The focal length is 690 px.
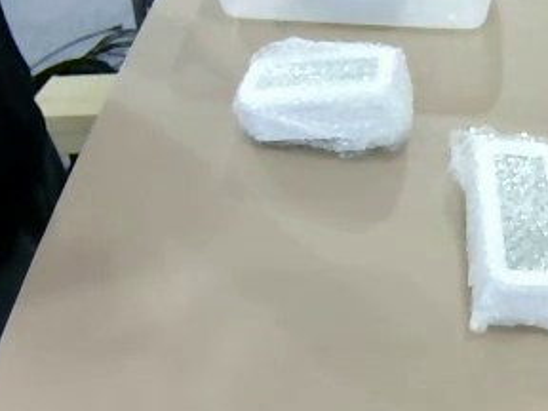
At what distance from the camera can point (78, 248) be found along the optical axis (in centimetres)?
58.7

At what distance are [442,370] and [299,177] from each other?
0.708 ft

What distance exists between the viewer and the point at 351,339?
0.502 m

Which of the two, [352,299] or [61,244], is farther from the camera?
[61,244]

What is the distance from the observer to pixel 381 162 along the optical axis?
23.97 inches

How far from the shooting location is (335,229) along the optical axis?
568 mm

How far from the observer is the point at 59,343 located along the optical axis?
0.530 metres

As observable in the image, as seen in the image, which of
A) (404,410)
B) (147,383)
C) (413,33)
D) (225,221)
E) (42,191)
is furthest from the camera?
(42,191)

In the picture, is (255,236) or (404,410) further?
(255,236)

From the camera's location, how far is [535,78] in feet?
2.161

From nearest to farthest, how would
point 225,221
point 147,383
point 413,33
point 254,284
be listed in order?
point 147,383, point 254,284, point 225,221, point 413,33

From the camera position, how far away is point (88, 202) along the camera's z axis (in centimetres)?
62.1

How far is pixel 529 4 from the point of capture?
2.422 ft

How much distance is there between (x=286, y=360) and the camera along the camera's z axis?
49.8 cm

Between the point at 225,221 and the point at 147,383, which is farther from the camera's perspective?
the point at 225,221

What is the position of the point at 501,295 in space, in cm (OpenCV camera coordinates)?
(15.8, 6.1, 46.1)

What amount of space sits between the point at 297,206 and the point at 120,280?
0.161 meters

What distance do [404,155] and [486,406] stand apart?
244mm

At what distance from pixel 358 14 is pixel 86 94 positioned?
1220mm

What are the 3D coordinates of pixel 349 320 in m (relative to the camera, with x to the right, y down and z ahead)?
(0.056, 0.086, 0.513)

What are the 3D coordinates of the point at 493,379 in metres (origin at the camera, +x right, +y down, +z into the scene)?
(0.157, 0.123, 0.467)

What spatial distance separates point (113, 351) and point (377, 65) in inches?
12.72

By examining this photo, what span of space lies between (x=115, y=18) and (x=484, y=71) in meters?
1.965
